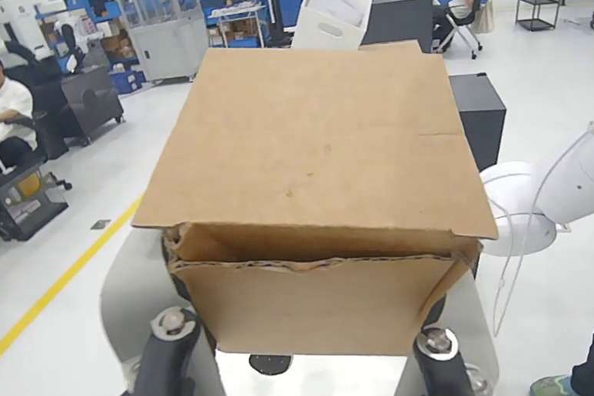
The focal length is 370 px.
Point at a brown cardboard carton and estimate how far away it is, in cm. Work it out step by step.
Pixel: (317, 198)
Opposite edges: (139, 206), (485, 196)
Apparent span = √((485 − 139)² + (206 − 196)²) = 346 px
Actual span ≈ 8.1 cm
Distance from the camera = focal length × actual span / apparent span = 370 × 8.1 / 346 = 8.7 cm
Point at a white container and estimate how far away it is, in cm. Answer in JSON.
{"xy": [335, 8], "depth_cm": 113.4}
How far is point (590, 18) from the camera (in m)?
5.393
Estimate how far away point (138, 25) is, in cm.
566.1
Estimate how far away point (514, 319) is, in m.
1.555
